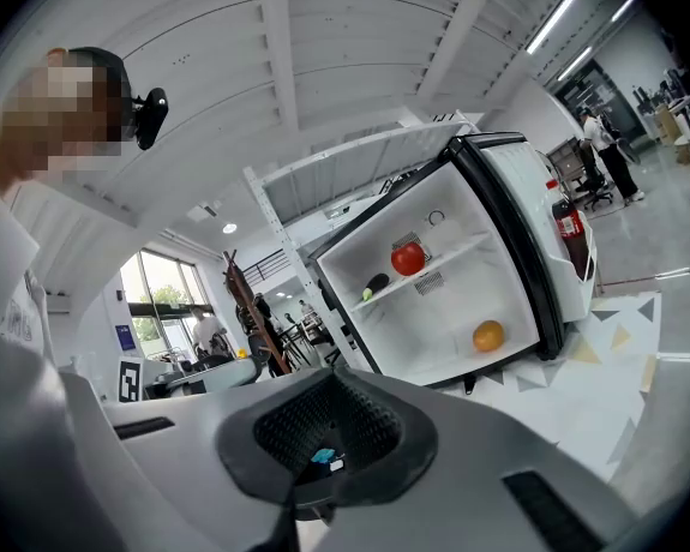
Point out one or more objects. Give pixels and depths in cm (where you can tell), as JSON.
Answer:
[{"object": "red fruit", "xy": [406, 258], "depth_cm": 39.8}, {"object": "dark aubergine", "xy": [376, 288]}, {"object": "orange", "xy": [489, 335], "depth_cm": 34.2}]

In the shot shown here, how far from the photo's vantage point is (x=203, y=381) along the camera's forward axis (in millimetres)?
140

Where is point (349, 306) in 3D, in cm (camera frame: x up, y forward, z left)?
(-7.9, 46.6, -1.3)

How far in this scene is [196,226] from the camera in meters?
4.07

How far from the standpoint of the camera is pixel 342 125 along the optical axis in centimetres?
163.1

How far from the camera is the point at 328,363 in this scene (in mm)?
2418

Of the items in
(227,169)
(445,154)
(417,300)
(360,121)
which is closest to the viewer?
(445,154)

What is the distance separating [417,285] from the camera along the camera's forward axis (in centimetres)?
57.2

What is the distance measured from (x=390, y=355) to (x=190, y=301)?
5914 millimetres

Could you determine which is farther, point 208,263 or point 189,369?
point 208,263

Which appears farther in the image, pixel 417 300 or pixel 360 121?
pixel 360 121

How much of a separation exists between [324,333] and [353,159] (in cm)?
189.7

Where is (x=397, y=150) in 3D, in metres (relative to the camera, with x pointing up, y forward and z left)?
(1.000, 1.271, -0.431)

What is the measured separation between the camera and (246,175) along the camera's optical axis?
86.2 cm

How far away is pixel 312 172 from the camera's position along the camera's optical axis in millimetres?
1021

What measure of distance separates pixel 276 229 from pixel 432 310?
2.479 feet

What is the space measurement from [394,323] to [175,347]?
484.0 centimetres

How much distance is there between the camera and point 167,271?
3.76m
